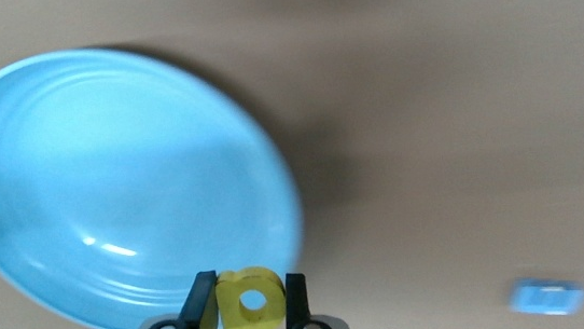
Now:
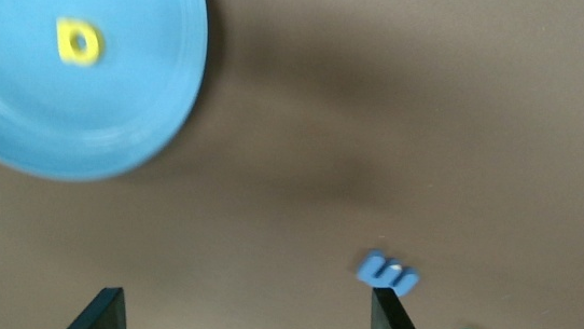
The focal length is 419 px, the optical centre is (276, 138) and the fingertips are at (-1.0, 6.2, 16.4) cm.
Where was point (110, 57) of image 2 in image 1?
[219, 208]
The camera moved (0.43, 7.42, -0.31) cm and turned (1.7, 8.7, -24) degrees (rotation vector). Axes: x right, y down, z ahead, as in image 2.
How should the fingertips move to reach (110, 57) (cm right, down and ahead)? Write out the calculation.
Same point in image 1: (219, 208)
Lens distortion: small
With the camera's turn undone = (219, 208) rotated by (-1.7, -8.7, 24) degrees = (126, 179)
Disparity in y = 179 - 57 = 122 px
Pixels from centre = 179 - 138 = 41 px
Depth = (focal length × move down - pixels from centre × move ahead) / disparity = (419 × 7.42 - 41 × (-0.31)) / 122 = (3108.98 - (-12.71)) / 122 = 3121.69 / 122 = 25.6 cm
Right of the camera = (x - centre x) × depth / focal length = (110 - 276) × 25.6 / 419 = -10.1 cm
Down from the camera = (y - centre y) × depth / focal length = (57 - 138) × 25.6 / 419 = -4.9 cm
Offset = (right, down, depth) - fingertips = (-10.1, -4.9, 25.6) - (-1.0, 6.2, 16.4) = (-9.1, -11.1, 9.2) cm
If I closed now, would that point be between the fingertips? no
